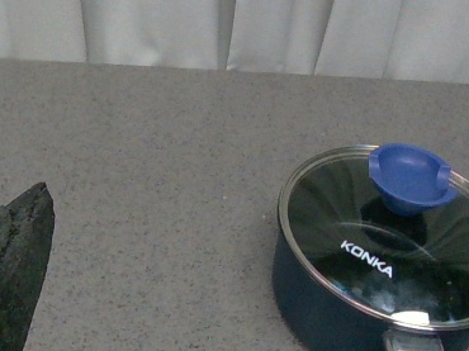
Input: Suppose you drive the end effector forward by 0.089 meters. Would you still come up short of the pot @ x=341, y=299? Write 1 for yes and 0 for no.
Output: 1
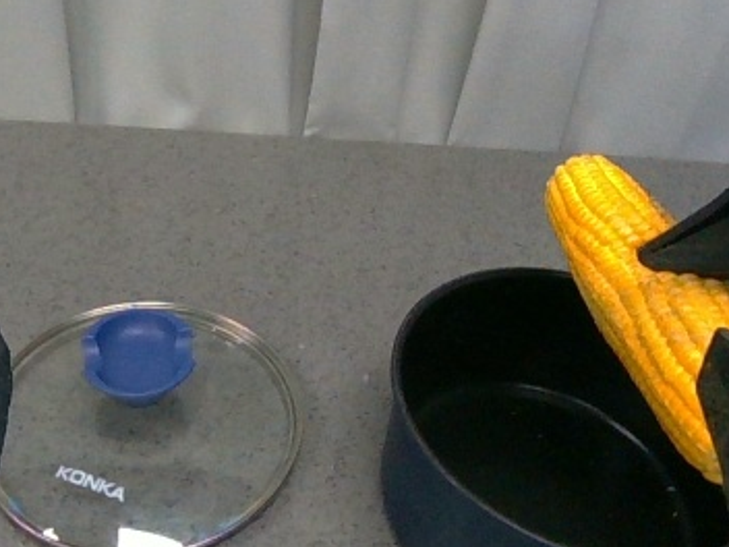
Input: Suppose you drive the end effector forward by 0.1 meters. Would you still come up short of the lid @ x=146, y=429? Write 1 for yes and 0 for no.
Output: 1
